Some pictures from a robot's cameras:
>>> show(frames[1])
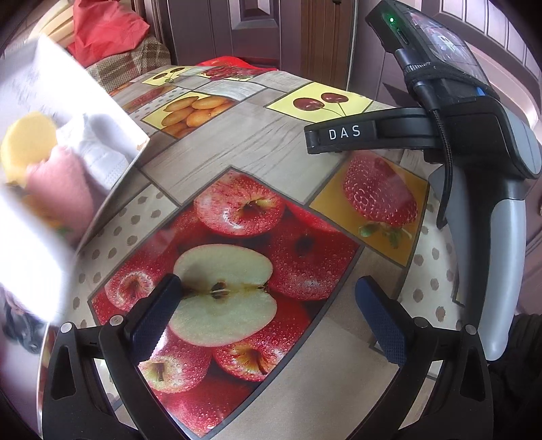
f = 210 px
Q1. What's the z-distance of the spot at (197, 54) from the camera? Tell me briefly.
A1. 57.2 cm from the camera.

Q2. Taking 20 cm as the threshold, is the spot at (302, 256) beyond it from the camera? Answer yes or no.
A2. No.

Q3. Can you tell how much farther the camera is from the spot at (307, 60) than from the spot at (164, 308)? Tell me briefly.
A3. Around 25.0 cm deeper.

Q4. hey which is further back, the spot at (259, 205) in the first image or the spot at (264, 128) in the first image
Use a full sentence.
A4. The spot at (264, 128) in the first image is the more distant one.

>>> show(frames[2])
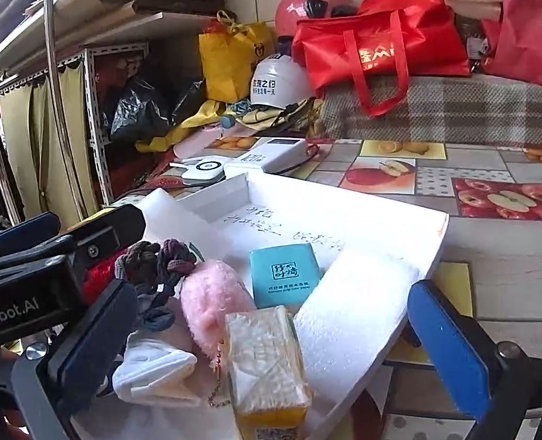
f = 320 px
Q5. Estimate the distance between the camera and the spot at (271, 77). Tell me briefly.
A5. 84.2 cm.

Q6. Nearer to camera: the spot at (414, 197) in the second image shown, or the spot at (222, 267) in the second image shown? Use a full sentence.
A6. The closer one is the spot at (222, 267) in the second image shown.

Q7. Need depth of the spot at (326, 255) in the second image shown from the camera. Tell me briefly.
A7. That's 29.1 cm.

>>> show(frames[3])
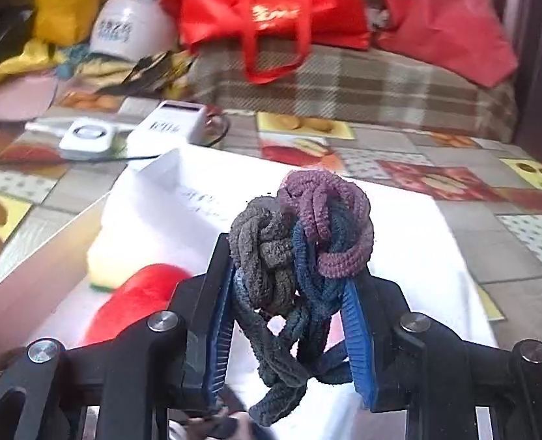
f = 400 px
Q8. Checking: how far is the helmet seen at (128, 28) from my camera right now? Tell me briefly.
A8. The camera is 75.1 cm from the helmet seen at (128, 28).

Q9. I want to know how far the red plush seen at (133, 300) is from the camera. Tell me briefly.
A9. The red plush seen at (133, 300) sits about 15.1 cm away.

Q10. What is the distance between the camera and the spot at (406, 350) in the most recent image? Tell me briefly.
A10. 7.7 cm or so.

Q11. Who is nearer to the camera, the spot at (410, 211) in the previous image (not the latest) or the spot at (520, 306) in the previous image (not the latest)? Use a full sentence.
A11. The nearer one is the spot at (520, 306) in the previous image (not the latest).

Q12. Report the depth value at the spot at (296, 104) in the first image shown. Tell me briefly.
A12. Estimated at 21.6 cm.

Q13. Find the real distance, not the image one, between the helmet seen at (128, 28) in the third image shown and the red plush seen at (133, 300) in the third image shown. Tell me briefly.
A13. About 78.2 cm, straight-line.

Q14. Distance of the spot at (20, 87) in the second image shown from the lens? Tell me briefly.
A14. Estimated at 107.7 cm.

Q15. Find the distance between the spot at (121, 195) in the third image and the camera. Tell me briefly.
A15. Roughly 22.0 cm.

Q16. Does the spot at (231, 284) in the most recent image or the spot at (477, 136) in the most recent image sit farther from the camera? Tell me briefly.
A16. That's the spot at (477, 136) in the most recent image.

